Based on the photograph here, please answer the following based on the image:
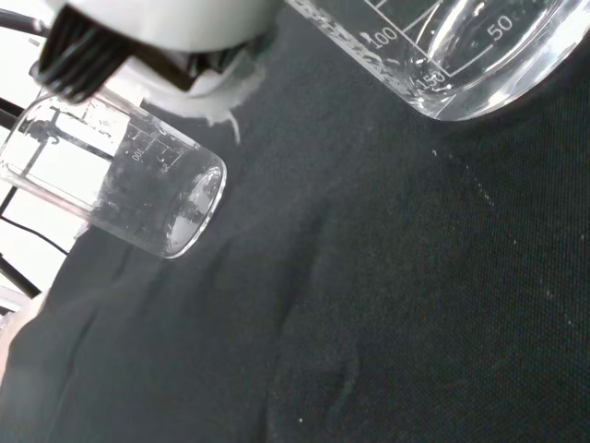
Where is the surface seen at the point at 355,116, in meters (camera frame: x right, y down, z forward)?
(0.022, -0.039, 0.210)

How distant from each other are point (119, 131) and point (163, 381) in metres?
0.119

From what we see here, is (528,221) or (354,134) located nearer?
(528,221)

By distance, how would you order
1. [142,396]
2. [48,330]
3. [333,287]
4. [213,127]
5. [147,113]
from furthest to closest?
[48,330] → [213,127] → [147,113] → [142,396] → [333,287]

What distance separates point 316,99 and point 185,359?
0.404 feet

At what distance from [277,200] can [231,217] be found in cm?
3.9

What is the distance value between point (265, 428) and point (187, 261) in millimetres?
133

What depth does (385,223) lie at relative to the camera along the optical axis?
0.526ft

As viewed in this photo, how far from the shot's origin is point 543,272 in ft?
0.365

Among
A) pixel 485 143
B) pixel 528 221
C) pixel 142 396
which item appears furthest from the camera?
pixel 142 396

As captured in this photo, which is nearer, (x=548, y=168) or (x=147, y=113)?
(x=548, y=168)

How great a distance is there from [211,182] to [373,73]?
151mm

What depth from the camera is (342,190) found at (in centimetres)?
19.0

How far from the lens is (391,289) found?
0.145 metres

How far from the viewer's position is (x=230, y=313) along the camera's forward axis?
0.696 ft

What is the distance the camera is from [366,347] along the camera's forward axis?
0.465 ft

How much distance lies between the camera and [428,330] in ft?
0.420

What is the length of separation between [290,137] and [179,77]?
96 mm

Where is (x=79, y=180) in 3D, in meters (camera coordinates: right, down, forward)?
(-0.101, -0.020, 0.264)

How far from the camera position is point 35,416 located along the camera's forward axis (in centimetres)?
36.3

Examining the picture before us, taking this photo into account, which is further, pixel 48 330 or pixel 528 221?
pixel 48 330

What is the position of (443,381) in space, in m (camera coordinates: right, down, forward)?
(0.030, 0.033, 0.117)

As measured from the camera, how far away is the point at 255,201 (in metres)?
0.246
